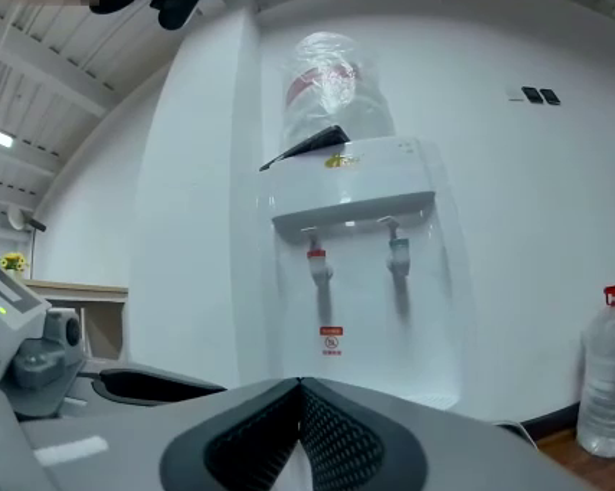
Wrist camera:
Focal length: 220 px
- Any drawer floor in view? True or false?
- false
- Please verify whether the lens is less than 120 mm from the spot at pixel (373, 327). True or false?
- false
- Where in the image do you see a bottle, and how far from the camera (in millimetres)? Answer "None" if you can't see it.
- (329, 84), 406 mm
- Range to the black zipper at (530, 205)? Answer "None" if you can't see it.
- None
